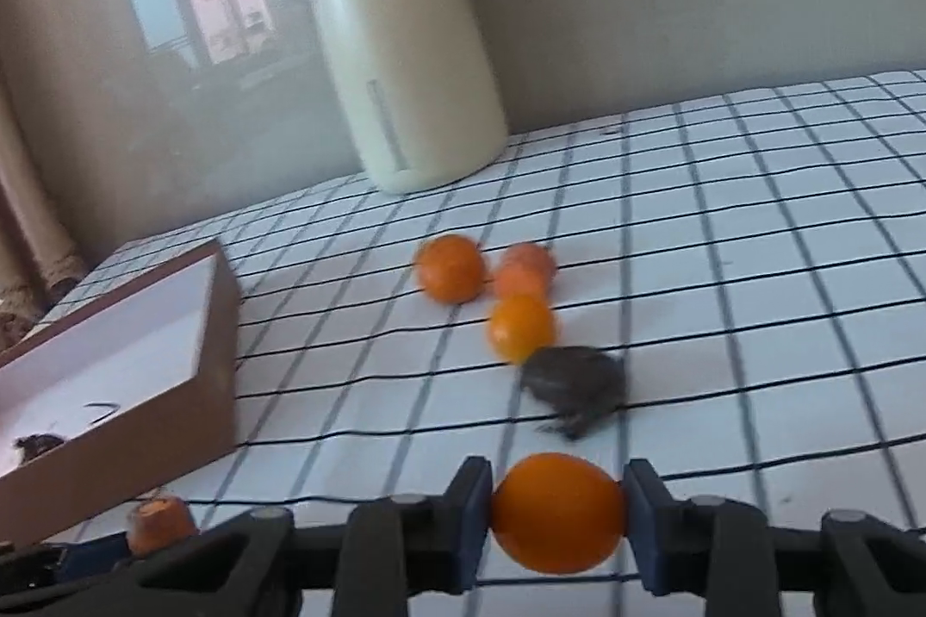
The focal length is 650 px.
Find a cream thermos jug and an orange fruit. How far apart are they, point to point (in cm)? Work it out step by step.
Cream thermos jug: at (408, 64), depth ≈ 45.6 cm
Orange fruit: at (556, 511), depth ≈ 12.4 cm
Difference in the image plane ≈ 26.1 cm
Depth difference = 45.6 - 12.4 = 33.2 cm
Total distance = √(difference in the image plane² + depth difference²) = √(26.1² + 33.2²) = 42.2 cm
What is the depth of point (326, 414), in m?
0.295
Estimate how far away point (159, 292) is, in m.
0.421
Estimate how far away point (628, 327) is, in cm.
29.5
